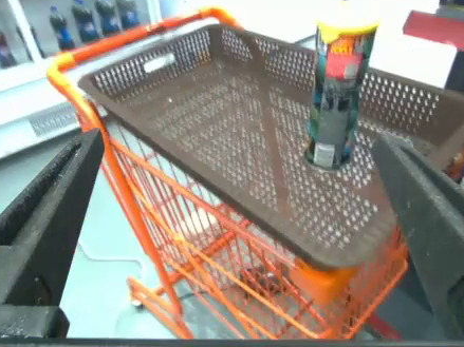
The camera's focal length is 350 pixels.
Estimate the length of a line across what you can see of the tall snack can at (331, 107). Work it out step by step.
Actual size ≈ 21.3 cm
Opposite edges: (320, 167), (350, 7)
Size in the image = √((350 - 320)² + (167 - 7)²) = 163 px
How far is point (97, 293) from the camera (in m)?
1.20
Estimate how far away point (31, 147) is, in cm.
182.5
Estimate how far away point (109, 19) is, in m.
1.73
